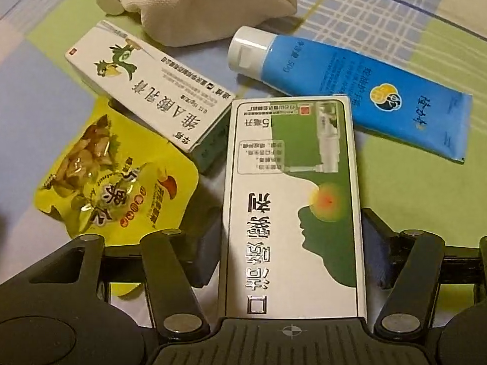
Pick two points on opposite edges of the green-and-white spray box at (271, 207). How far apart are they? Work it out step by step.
Physical span ~ 4.9 cm
Opposite edges: (223, 209), (359, 206)
Span in pixels = sqrt((359 - 223)**2 + (209 - 206)**2) = 136 px
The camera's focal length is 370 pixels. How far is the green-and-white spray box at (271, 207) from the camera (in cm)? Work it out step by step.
Distance from the camera = focal length * physical span / span in pixels = 370 * 4.9 / 136 = 13.3 cm
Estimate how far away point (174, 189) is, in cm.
15.7
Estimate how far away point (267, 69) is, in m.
0.20
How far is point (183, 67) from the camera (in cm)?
19.4
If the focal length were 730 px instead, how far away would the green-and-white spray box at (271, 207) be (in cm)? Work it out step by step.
Distance from the camera = focal length * physical span / span in pixels = 730 * 4.9 / 136 = 26.3 cm
